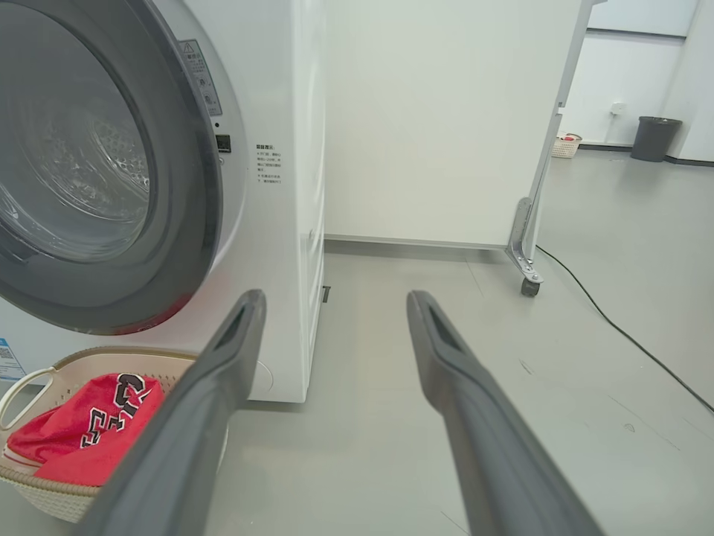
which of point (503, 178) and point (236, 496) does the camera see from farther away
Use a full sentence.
Ranking point (503, 178) and point (236, 496) by depth, the farther comes out as point (503, 178).
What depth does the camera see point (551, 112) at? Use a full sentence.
As far as I can tell, point (551, 112) is 99.1 cm from the camera.
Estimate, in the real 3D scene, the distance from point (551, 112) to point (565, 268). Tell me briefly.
Point (551, 112) and point (565, 268) sit about 48.5 cm from each other.
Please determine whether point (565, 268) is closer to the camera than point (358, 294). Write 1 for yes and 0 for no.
0
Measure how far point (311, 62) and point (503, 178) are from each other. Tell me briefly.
Straight-line distance, point (311, 62) to point (503, 178): 73.9 cm.
